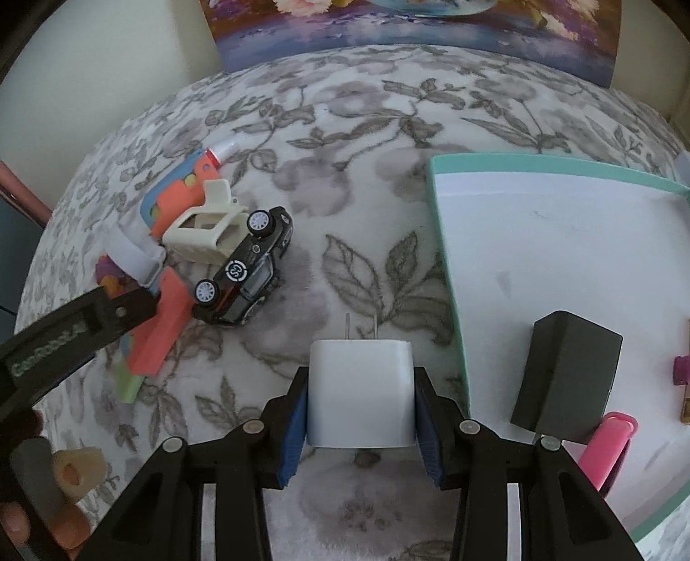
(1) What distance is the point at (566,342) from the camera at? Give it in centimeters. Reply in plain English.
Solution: The distance between the lens and the point at (566,342) is 8.2 centimeters.
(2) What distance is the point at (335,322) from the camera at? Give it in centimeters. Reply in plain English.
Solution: The distance between the lens and the point at (335,322) is 13.8 centimeters.
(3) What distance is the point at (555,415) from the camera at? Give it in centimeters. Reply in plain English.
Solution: The distance between the lens and the point at (555,415) is 7.5 centimeters.
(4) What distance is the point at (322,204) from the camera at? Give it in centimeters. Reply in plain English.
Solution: The distance between the lens and the point at (322,204) is 16.8 centimeters.
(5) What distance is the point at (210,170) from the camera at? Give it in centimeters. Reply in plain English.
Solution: The distance between the lens and the point at (210,170) is 17.8 centimeters.
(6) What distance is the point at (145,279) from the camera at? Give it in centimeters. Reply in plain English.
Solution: The distance between the lens and the point at (145,279) is 16.4 centimeters.
